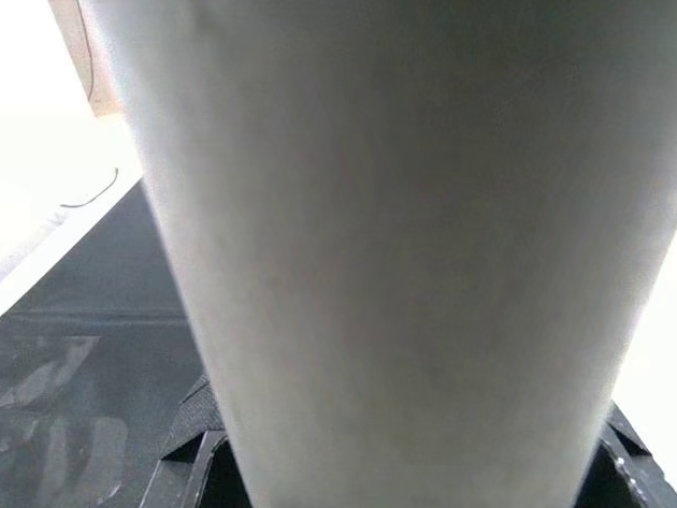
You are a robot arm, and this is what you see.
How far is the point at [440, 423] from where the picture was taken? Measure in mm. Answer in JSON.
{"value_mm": 51}
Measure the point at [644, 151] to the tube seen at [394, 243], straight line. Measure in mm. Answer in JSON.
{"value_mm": 25}
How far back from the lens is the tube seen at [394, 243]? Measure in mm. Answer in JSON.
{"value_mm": 41}
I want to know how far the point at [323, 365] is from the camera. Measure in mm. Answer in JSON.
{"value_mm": 49}
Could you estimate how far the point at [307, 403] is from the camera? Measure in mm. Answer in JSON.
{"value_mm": 53}
